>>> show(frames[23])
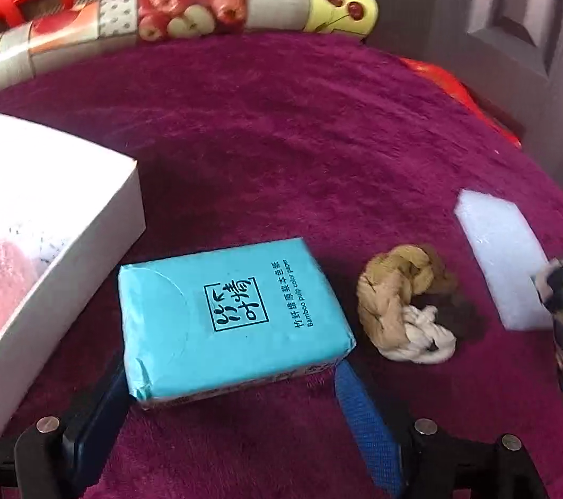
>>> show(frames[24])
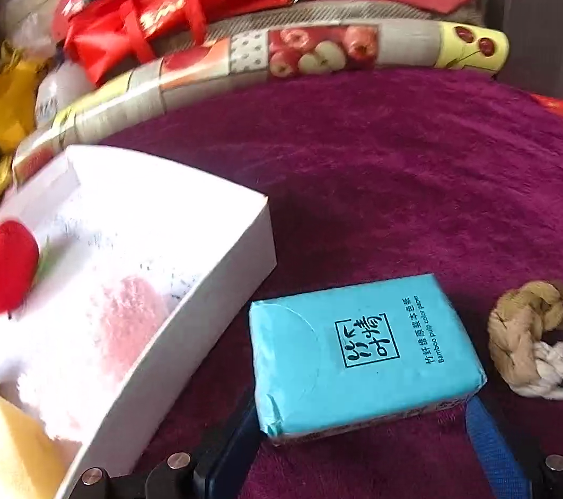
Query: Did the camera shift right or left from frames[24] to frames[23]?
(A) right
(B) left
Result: A
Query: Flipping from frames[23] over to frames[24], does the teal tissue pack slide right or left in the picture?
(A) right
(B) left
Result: A
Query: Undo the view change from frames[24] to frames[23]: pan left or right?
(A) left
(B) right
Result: A
